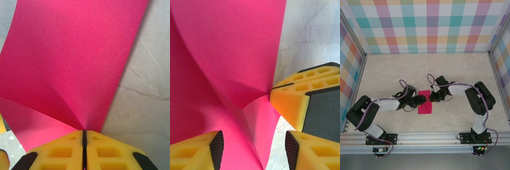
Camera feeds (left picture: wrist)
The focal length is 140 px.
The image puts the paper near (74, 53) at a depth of 0.086 m.
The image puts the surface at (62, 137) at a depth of 0.078 m.
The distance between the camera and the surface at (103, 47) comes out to 0.074 m.
